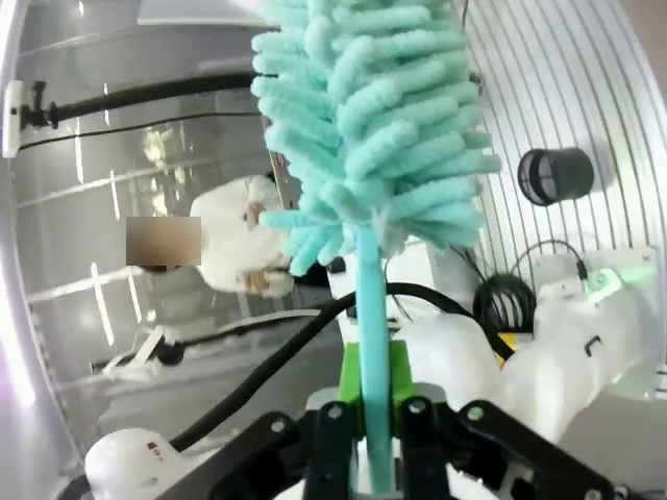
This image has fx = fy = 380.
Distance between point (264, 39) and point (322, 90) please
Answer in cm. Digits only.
3.8
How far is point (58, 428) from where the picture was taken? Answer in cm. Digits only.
183.3
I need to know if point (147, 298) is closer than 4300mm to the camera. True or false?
True
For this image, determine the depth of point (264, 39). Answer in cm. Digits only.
13.8
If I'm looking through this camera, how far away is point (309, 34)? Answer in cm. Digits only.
12.1
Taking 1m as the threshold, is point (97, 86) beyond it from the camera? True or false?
True
